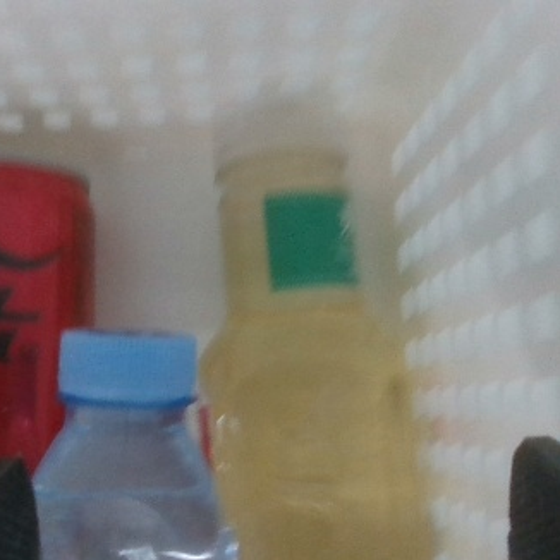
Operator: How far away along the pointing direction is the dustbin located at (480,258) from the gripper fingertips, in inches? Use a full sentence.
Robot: For the fingertips to be even with the dustbin located at (480,258), the arm must advance 4 in.
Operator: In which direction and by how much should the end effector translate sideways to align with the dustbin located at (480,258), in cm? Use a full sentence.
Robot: Measured sideways from the fingers, the position of the dustbin located at (480,258) is 6 cm right.
